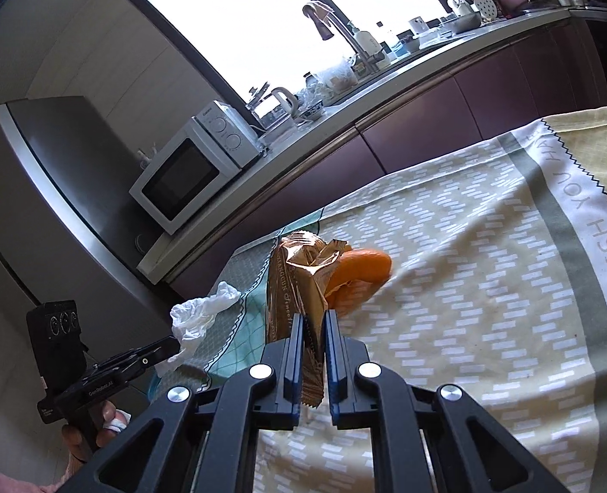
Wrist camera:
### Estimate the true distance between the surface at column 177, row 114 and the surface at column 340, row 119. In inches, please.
33.8 inches

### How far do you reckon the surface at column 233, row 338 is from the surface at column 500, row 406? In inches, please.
12.0 inches

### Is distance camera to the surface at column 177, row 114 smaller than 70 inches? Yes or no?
yes

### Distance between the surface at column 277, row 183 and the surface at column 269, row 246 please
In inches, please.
10.2 inches

